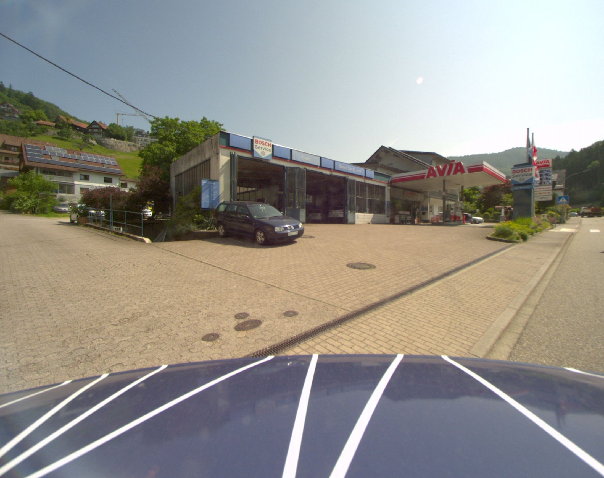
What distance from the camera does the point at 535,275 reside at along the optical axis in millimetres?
6026

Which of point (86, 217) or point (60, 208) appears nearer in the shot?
point (86, 217)

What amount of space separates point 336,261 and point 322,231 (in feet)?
19.8

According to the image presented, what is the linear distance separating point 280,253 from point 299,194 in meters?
8.65

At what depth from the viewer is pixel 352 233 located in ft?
42.2

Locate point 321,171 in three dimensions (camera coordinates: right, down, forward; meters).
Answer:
(1.51, -4.94, 18.11)

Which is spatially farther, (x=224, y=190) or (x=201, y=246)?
(x=224, y=190)

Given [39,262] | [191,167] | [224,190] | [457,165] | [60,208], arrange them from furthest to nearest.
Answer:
[60,208]
[457,165]
[191,167]
[224,190]
[39,262]

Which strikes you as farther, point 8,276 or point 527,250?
point 527,250

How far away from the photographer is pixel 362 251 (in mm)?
8462

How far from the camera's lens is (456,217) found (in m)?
23.0

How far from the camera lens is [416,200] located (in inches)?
1135

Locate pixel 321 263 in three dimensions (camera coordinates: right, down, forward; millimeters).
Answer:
(551, 665, 6917)

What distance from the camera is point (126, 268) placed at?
259 inches

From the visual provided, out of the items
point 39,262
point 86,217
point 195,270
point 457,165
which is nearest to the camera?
point 195,270

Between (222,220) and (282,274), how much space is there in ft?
17.3

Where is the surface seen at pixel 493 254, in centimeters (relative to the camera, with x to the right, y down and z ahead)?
(680, 53, 856)

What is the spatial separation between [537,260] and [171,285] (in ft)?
34.5

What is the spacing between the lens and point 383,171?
2293cm

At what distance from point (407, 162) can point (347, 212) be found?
16246mm

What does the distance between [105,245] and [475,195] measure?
187ft

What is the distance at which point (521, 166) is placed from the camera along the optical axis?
51.5 ft

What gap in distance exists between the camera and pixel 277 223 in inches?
365
